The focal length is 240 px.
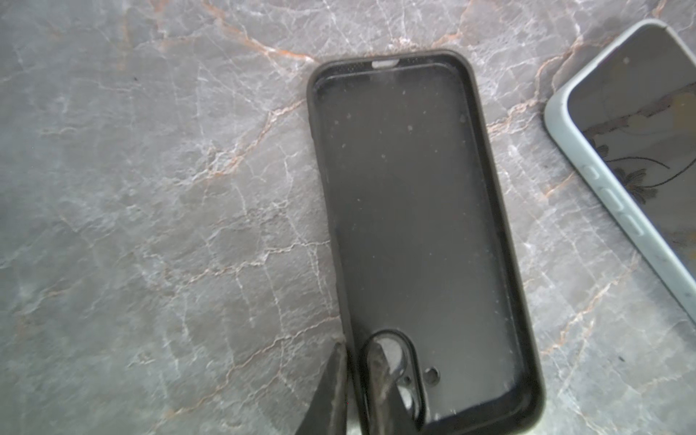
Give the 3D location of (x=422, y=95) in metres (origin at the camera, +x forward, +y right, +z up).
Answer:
(0.110, 0.030, 0.051)

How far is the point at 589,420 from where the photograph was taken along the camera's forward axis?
0.346ft

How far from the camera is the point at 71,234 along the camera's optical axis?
96 mm

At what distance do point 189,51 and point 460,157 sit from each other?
12.8 cm

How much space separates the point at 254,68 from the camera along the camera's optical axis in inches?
4.29

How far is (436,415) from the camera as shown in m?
0.098

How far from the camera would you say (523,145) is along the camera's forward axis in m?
0.116

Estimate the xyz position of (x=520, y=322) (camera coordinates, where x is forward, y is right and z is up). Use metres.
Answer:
(0.103, 0.070, -0.043)

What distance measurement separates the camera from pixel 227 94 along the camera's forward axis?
0.107 m

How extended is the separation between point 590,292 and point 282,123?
0.157m

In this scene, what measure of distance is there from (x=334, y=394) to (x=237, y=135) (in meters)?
0.098

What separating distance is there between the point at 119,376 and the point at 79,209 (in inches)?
2.47

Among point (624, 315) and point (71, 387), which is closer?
point (71, 387)

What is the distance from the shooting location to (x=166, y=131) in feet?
0.338

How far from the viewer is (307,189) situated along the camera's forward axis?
105 millimetres

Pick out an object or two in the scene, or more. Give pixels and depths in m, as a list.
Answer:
- black phone case (421, 241): 0.104 m
